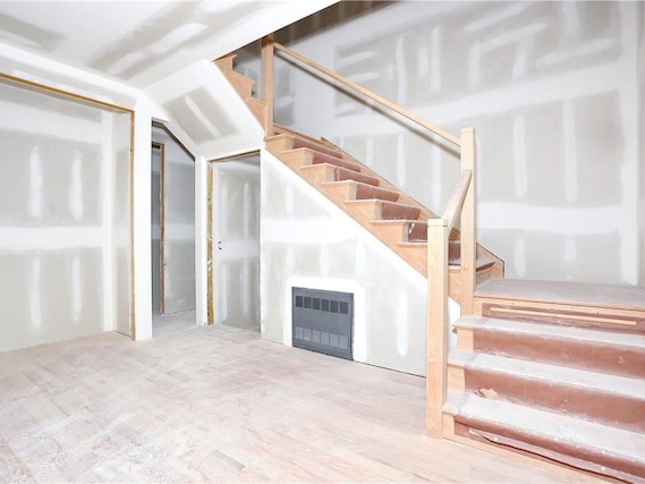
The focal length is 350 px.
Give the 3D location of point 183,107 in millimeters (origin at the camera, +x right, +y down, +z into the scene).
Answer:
(-1409, -1362, 3514)

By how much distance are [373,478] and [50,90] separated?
375 cm

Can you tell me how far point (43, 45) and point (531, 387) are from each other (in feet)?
13.1

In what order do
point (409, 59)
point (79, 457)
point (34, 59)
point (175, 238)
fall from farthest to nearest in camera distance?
point (175, 238)
point (409, 59)
point (34, 59)
point (79, 457)

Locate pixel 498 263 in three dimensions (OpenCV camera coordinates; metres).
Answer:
(1.60, 0.20, 3.19)

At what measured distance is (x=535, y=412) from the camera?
174cm

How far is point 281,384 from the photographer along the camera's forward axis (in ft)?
8.05

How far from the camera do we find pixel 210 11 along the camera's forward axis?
2.29 metres

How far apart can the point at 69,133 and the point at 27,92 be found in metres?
0.46

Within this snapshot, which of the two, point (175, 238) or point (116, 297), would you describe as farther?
point (175, 238)

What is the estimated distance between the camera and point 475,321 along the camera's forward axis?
216cm

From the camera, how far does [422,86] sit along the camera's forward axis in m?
3.64

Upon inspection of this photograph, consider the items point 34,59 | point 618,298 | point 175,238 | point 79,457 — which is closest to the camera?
point 79,457

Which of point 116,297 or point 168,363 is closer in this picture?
point 168,363

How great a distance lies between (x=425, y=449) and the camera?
5.58 ft

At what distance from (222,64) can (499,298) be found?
114 inches

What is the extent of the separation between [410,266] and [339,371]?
98 centimetres

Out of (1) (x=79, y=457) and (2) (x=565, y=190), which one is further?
(2) (x=565, y=190)

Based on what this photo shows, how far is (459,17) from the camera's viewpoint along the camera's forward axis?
3.39 metres

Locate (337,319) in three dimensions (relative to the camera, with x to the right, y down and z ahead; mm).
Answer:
(128, 675, 3056)

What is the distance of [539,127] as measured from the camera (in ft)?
10.0

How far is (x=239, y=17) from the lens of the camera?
237cm

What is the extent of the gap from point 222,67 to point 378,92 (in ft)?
5.75
